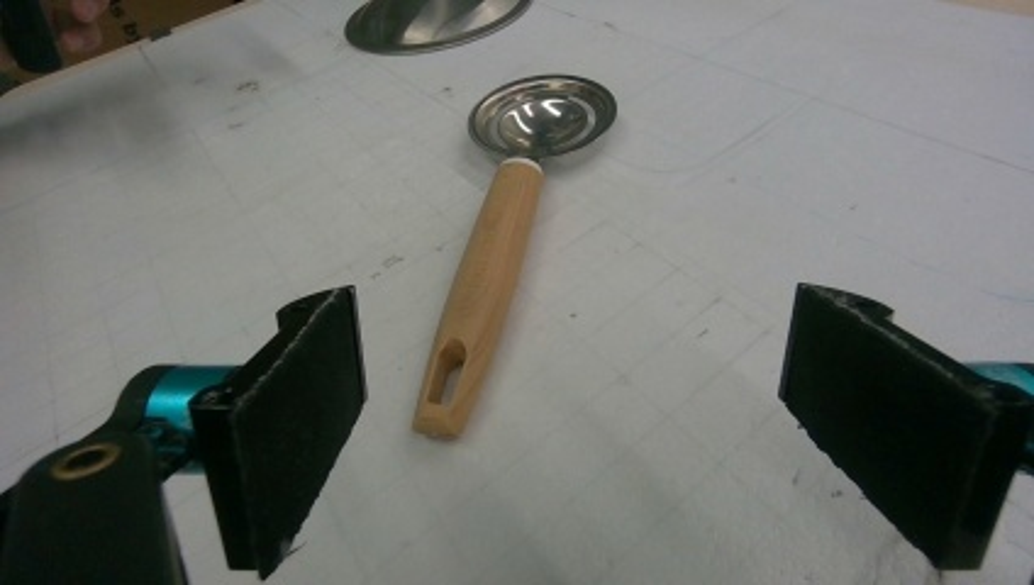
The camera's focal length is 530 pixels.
Suppose a lens blur is added that grows stronger with distance from the camera. Which of the handle at (x=471, y=322) or the scoop at (x=547, y=113) would be more blurred? The scoop
If a ripple spread out evenly in all directions from the camera, which object would it pass second, the handle at (x=471, y=322) or the scoop at (x=547, y=113)? The scoop
